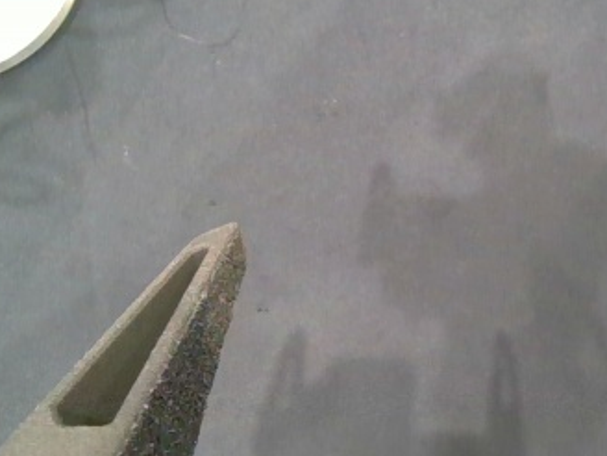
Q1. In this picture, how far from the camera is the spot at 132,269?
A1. 310 mm

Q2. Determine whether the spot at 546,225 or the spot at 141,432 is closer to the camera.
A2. the spot at 141,432

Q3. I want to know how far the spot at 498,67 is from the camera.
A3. 308 mm

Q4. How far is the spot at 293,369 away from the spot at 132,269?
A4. 92 mm

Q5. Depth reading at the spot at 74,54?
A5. 333 mm

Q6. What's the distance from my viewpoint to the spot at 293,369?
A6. 292 mm

